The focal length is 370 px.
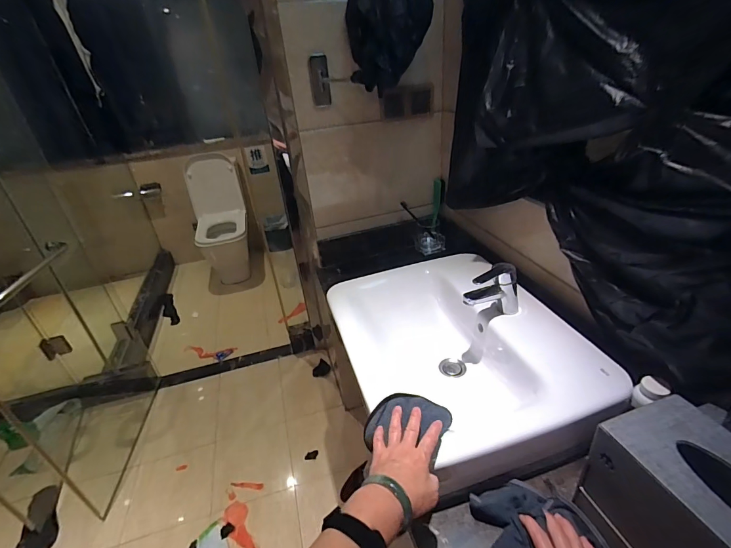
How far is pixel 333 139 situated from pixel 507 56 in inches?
22.22

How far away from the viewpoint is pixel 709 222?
1.484 feet

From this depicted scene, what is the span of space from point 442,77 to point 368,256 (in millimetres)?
595

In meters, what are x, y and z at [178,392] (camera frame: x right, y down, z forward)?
(-0.918, 0.583, 1.812)

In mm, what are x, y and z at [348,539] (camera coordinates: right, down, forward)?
(-16, 261, 362)

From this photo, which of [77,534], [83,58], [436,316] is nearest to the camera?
[436,316]

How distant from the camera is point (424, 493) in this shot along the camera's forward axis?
443 mm

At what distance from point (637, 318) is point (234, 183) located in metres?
2.62

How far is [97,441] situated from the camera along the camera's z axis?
1.60 m

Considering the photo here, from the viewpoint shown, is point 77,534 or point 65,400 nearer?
point 77,534

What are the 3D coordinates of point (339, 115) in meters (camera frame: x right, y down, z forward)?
(-0.075, -0.460, 1.069)

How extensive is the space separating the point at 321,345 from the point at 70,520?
3.825 feet

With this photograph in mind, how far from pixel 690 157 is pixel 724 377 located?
0.943 ft

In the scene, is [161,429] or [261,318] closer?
[161,429]

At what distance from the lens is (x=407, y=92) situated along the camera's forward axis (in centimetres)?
107.2

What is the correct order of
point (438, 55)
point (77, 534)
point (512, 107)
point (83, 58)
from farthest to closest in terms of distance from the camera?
point (83, 58)
point (77, 534)
point (438, 55)
point (512, 107)

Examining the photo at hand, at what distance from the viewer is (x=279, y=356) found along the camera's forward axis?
194.4 centimetres

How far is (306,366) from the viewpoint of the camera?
74.26 inches

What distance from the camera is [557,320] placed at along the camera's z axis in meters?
0.77

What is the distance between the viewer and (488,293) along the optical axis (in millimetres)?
779

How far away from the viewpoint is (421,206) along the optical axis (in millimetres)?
1253

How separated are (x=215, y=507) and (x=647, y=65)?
5.438 ft

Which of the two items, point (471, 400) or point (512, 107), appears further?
point (471, 400)
